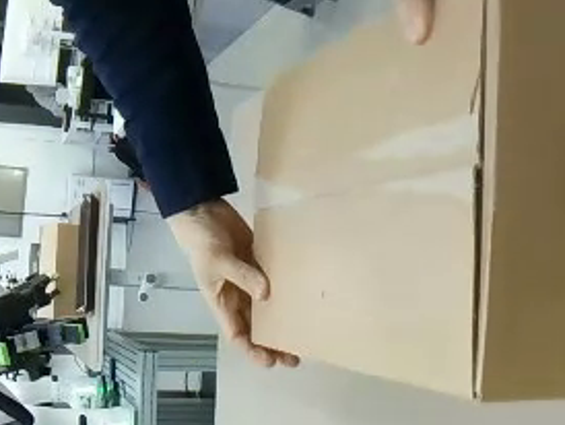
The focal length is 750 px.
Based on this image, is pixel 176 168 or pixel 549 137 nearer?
pixel 549 137

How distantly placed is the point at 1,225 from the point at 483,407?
5064 millimetres

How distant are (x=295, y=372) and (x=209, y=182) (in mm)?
284

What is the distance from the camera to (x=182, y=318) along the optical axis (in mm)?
3839

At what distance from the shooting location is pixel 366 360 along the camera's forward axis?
456 mm

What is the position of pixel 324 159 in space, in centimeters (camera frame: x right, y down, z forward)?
(3.1, -3.9, 55.1)

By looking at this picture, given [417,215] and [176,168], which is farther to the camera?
[176,168]

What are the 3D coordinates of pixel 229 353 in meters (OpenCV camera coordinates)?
(-0.077, 0.202, 1.059)

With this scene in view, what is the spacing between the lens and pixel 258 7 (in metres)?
3.585

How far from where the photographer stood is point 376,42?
1.612 ft

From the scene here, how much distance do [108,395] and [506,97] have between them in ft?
8.047

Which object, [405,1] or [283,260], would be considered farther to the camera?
[283,260]

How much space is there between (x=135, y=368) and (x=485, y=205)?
223.7 cm

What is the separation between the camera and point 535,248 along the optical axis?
1.253 feet

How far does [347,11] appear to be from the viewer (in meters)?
2.760

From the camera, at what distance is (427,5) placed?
0.424 meters

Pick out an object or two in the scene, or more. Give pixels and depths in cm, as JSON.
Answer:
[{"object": "box", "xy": [456, 217], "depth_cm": 38.7}]

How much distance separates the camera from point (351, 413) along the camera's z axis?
705 mm
